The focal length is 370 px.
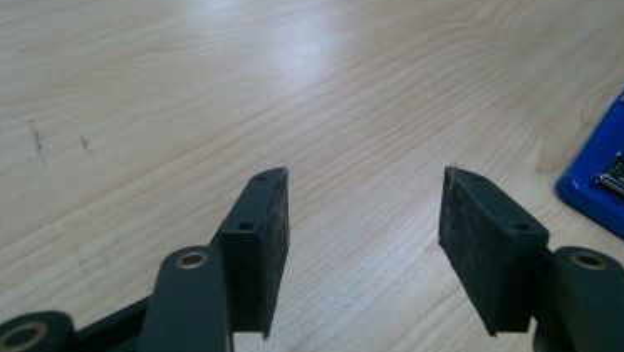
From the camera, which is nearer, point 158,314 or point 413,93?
point 158,314

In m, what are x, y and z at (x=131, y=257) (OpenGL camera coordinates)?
(-0.080, -0.036, -0.164)

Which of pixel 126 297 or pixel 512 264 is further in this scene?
pixel 126 297

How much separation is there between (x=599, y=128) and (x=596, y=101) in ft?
0.145

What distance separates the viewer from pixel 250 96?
0.759 ft

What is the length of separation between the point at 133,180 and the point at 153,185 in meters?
0.012

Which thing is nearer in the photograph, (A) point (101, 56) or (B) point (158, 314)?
(B) point (158, 314)

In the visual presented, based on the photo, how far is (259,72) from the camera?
24.7cm

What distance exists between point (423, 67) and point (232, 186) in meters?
0.156

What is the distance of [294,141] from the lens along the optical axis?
0.207 m

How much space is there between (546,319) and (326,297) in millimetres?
98

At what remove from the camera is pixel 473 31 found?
0.279 metres

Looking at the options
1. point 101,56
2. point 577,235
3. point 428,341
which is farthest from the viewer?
point 101,56

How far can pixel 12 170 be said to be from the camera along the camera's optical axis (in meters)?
0.195

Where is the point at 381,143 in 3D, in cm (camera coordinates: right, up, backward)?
(4.0, 1.9, -20.5)

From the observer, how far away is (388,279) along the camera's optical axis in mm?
156

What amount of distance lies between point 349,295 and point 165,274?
0.099 meters

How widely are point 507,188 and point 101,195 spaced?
0.678ft

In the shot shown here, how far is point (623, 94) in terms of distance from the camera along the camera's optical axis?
0.710 feet

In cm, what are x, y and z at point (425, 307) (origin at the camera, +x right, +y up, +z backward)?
(4.7, -5.4, -14.8)

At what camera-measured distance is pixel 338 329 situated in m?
0.144

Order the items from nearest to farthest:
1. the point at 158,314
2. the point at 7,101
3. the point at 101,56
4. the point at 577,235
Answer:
the point at 158,314
the point at 577,235
the point at 7,101
the point at 101,56

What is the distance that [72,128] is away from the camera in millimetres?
214
